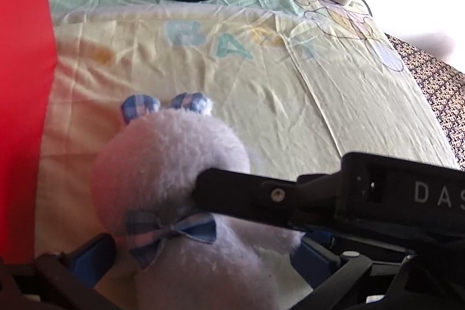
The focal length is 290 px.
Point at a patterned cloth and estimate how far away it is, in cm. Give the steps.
Position in the image: (148, 235)
Opposite edges: (126, 240), (216, 235)
Span in pixels = √((216 − 126)² + (240 − 235)²) = 90 px
Physical span ≈ 3.8 cm
Depth = focal length × physical span ÷ span in pixels = 290 × 3.8 ÷ 90 = 12.2 cm
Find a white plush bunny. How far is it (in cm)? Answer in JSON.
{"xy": [196, 262], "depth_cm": 11.5}
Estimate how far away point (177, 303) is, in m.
0.114
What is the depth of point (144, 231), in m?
0.117
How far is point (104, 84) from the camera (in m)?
0.214
